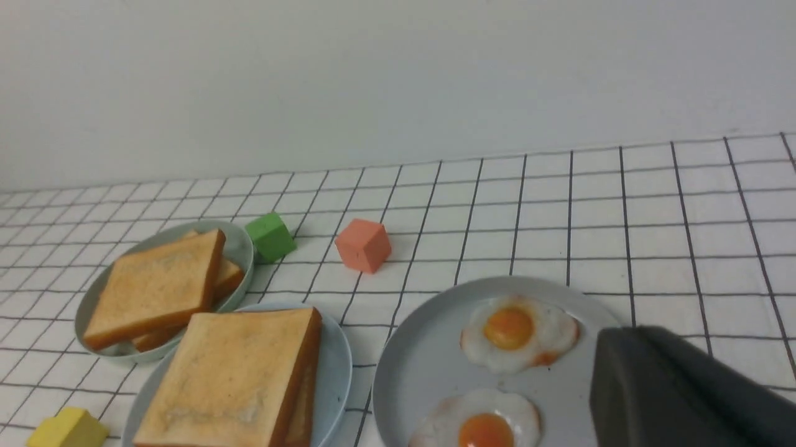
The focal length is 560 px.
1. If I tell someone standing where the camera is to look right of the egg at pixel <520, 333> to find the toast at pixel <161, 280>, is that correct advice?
no
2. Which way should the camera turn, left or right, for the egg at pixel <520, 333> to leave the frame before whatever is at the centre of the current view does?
left
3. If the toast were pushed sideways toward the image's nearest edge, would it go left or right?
left
